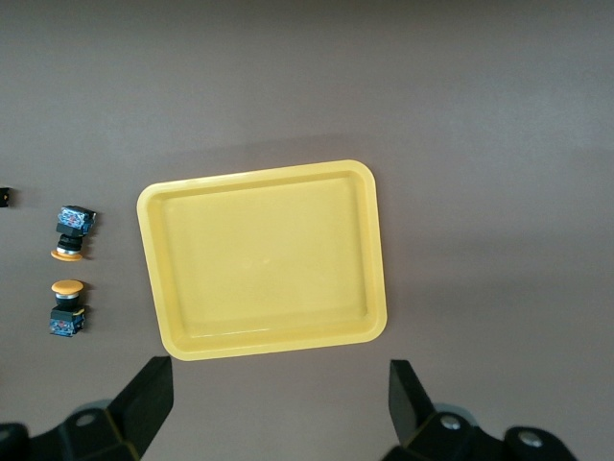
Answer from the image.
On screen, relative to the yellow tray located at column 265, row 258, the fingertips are lower.
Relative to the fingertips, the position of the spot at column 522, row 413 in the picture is lower.
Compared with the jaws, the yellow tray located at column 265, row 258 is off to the left.
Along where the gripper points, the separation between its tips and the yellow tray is 39 cm.
